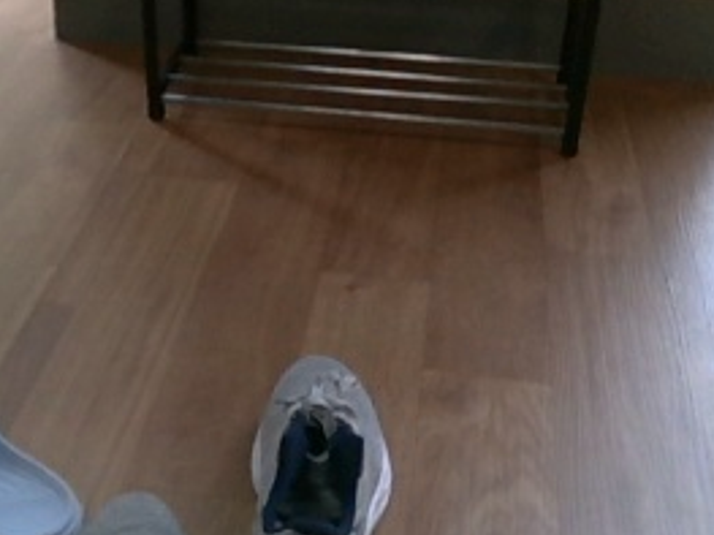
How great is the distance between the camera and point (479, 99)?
4.551 feet

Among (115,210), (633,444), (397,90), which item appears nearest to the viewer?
(633,444)

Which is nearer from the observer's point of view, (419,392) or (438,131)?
(419,392)

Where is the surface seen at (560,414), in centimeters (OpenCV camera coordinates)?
(16.0, 11.6, 88.1)

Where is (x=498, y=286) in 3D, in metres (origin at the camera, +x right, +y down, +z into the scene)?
(0.130, 0.018, 1.033)

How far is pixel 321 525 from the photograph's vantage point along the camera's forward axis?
0.64 metres

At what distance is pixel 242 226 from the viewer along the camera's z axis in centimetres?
109.6

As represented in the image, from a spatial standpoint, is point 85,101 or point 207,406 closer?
point 207,406

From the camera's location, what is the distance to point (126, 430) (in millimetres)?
836

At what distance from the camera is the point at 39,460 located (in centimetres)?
80.4

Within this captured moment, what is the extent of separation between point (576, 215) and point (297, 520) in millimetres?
616

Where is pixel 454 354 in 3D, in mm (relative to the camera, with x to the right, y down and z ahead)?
(82, 74, 940)

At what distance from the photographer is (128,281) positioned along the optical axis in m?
1.00

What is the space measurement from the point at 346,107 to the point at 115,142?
0.29 metres

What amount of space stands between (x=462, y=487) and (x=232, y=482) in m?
0.17

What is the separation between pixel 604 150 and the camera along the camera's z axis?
1.29 metres

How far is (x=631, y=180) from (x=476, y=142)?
17.9 centimetres

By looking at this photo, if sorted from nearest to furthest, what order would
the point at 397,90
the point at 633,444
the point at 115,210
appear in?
the point at 633,444, the point at 115,210, the point at 397,90

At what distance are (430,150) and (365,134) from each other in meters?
0.08

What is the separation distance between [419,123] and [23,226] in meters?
0.50

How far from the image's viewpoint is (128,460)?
2.664 feet

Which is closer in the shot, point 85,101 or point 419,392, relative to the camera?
point 419,392

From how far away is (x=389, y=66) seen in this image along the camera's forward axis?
1458mm
